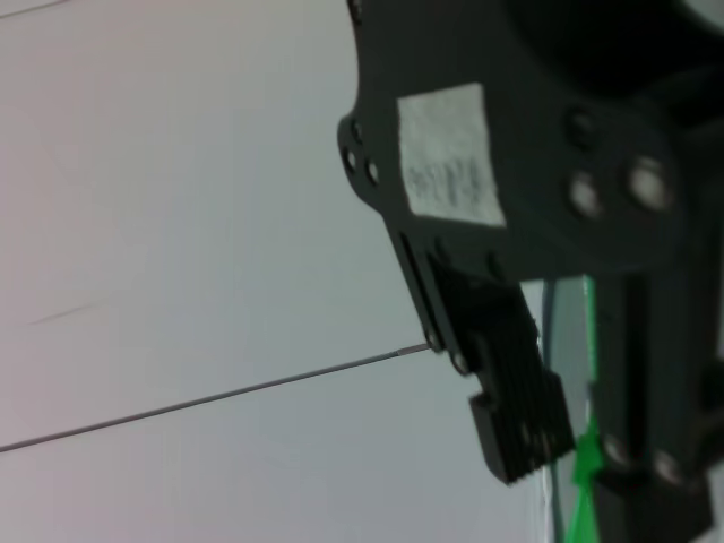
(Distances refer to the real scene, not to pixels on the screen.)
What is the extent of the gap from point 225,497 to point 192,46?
0.344 metres

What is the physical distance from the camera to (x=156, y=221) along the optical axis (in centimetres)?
51.8

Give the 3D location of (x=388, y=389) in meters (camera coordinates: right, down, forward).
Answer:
(0.023, 0.079, 0.470)

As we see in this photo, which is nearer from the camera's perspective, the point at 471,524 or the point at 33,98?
the point at 471,524

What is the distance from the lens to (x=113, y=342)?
1.642 ft

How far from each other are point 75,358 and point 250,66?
0.256 m

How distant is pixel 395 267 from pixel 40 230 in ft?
0.892

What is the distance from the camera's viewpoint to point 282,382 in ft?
1.585

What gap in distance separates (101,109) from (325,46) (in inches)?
7.19

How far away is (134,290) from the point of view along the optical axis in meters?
0.508

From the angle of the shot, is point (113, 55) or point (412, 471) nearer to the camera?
point (412, 471)

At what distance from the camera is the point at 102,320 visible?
0.505 metres

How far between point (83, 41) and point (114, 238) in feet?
0.568

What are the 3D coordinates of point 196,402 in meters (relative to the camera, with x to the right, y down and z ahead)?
(-0.111, 0.090, 0.486)

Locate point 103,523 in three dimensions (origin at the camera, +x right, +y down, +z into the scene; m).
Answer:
(-0.171, 0.170, 0.474)

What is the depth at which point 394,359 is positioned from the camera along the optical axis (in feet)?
1.555

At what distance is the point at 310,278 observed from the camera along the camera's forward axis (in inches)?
19.45

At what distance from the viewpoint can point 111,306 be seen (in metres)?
0.507

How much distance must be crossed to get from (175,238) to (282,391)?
0.463 feet

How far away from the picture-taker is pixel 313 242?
0.500 m
